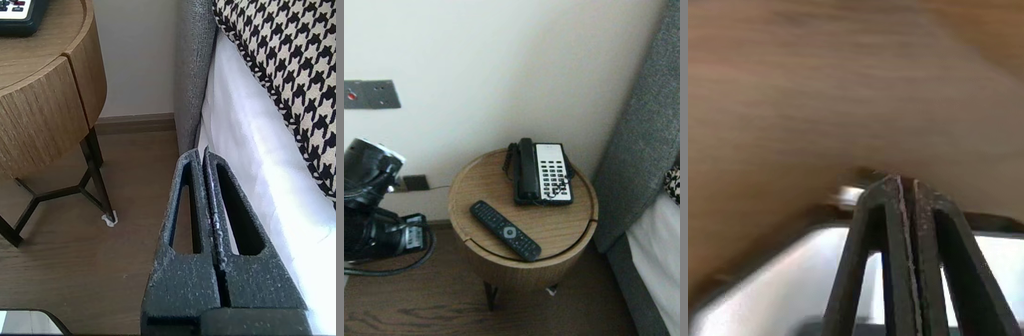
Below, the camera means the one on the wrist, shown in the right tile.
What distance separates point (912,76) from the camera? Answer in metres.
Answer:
0.895 metres or so.
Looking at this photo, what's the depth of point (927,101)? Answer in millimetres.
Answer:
It's roughly 906 millimetres from the lens.
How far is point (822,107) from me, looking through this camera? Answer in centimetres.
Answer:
Maybe 87.9 centimetres.
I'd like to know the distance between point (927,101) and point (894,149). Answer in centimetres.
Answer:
Best guess: 7.9 centimetres.
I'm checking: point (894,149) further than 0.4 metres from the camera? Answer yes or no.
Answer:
yes
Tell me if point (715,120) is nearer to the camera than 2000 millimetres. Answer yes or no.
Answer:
yes
